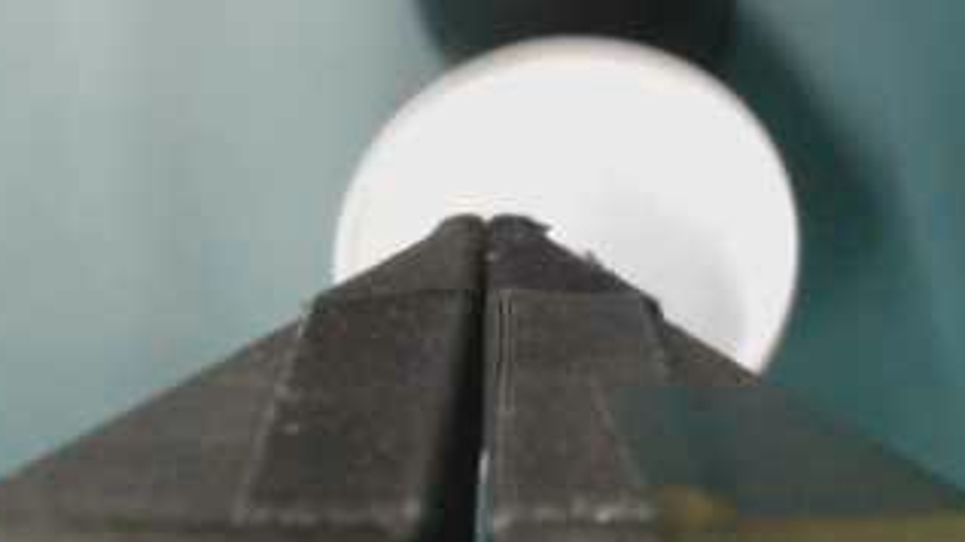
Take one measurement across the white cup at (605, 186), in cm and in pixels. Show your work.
True size ≈ 7.6 cm
Edges: (378, 137), (794, 227)
Apparent size = √((794 - 378)² + (227 - 137)²) = 426 px
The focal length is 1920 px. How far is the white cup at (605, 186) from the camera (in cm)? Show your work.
Distance = focal length × true size / apparent size = 1920 × 7.6 / 426 = 34.3 cm
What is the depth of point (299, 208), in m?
0.415
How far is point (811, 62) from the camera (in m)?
0.417
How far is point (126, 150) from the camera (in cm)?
42.9
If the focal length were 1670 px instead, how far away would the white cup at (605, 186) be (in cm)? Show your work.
Distance = focal length × true size / apparent size = 1670 × 7.6 / 426 = 29.8 cm
